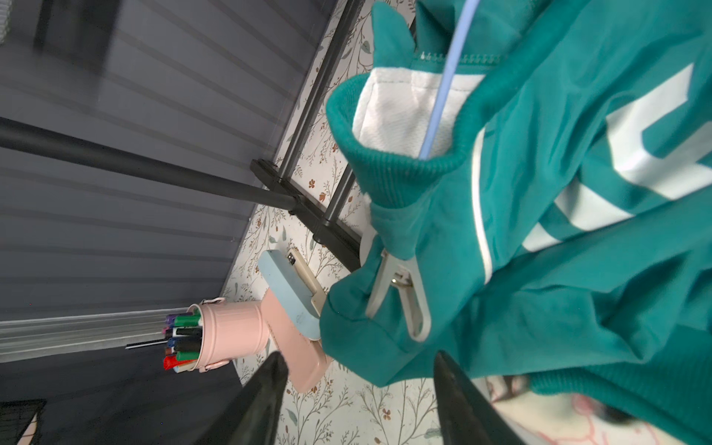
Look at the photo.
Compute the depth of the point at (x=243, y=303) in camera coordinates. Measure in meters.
~0.460 meters.
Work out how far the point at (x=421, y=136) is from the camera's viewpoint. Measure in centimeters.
~11.6 centimeters.
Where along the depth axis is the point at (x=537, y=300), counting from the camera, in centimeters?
~10.7 centimeters.
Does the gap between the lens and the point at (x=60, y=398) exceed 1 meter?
No.
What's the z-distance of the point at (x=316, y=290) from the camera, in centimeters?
~38.1 centimeters.
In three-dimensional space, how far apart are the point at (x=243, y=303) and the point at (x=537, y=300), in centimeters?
~46.7 centimeters.
